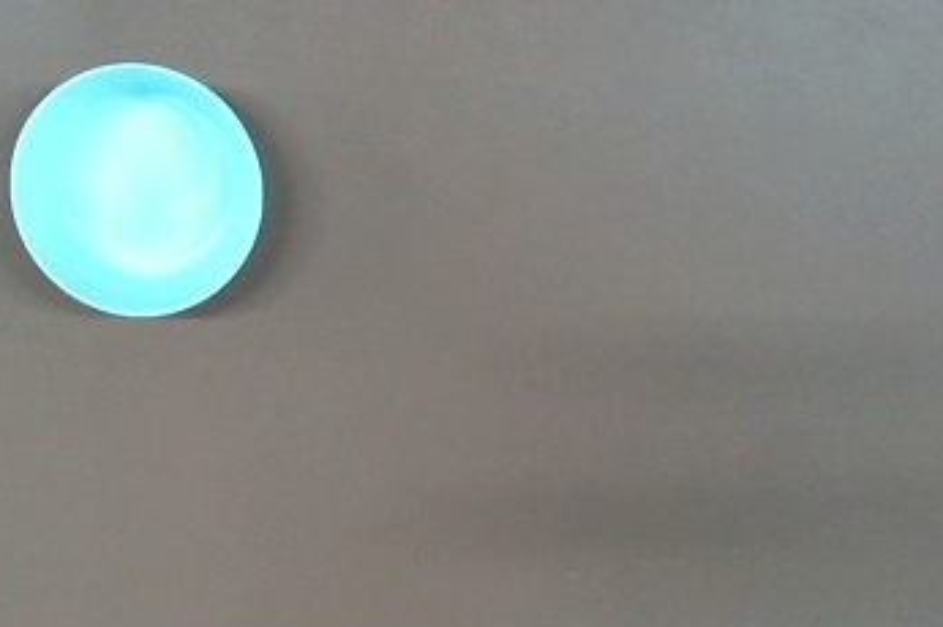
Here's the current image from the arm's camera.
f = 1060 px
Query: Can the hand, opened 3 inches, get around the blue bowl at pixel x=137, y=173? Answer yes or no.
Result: no
